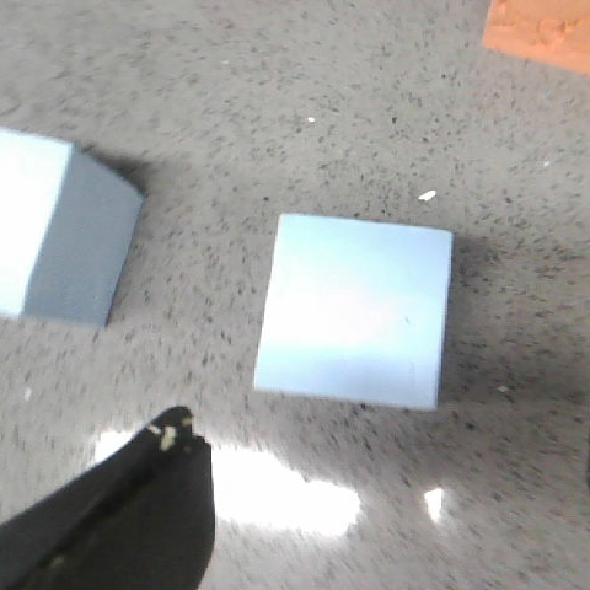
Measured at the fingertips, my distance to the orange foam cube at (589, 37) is 19.6 cm.
